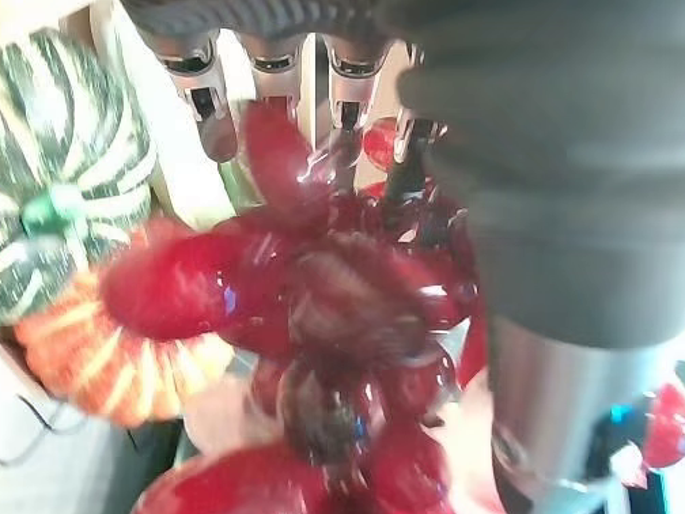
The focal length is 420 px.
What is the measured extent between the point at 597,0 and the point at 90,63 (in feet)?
0.976

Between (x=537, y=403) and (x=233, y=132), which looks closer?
(x=537, y=403)

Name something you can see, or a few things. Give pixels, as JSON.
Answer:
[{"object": "green striped squash", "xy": [8, 185]}]

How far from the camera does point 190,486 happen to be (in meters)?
0.080

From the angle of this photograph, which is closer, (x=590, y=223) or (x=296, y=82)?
(x=590, y=223)

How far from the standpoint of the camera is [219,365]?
1.339 feet

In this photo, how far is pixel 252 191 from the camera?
0.420 feet

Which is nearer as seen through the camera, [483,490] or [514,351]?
[514,351]

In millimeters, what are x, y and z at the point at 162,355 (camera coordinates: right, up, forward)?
(-162, -88, 371)

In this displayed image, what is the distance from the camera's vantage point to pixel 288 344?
9.7 centimetres

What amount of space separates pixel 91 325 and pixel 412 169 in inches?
13.24

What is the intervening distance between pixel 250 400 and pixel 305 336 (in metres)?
0.021

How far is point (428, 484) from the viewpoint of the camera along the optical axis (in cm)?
9.5

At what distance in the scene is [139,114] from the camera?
288 millimetres

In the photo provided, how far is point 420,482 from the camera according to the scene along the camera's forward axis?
95mm

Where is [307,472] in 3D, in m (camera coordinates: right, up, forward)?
(-0.007, -0.045, 0.087)

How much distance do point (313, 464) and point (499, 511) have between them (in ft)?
0.148

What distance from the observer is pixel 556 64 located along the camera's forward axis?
1.66 inches
